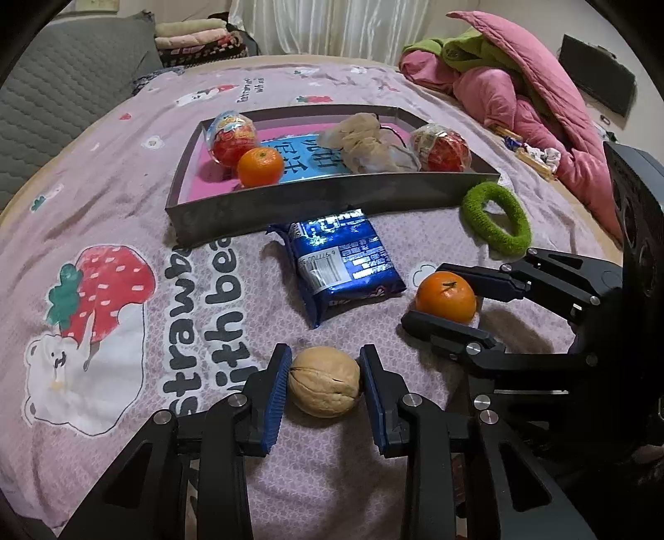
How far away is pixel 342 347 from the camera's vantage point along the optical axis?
5.28 inches

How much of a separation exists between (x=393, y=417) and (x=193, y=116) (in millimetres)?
498

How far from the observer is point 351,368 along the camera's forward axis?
104mm

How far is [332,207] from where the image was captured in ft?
0.59

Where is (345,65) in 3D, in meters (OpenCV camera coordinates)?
(0.065, -0.817, 0.694)

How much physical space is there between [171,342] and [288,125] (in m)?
0.32

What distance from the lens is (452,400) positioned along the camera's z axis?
11.8 cm

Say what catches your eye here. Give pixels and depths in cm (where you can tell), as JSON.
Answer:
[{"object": "grey tray", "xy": [332, 199], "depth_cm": 17.5}, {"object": "mandarin", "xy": [446, 296], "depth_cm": 12.8}, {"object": "pink strawberry-print bedspread", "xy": [124, 199], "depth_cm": 20.0}, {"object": "green fuzzy ring", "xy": [496, 224]}, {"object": "walnut", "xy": [325, 387], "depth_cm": 9.6}, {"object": "blue snack packet", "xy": [346, 266], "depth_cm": 14.4}]

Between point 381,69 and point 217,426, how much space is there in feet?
3.58

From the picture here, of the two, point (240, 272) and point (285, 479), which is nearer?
point (285, 479)

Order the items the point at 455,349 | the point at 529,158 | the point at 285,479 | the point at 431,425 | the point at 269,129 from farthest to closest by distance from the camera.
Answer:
the point at 529,158 > the point at 269,129 > the point at 455,349 > the point at 285,479 > the point at 431,425

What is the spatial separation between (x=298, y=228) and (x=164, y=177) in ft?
0.66

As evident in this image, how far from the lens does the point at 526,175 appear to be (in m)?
0.31

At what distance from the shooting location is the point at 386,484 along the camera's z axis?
0.301 feet

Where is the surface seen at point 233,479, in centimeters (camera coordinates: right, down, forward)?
(-2.3, 4.8, 4.7)

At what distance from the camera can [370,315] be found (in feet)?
0.48

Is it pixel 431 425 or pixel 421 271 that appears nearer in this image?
pixel 431 425

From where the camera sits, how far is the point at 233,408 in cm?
7.3
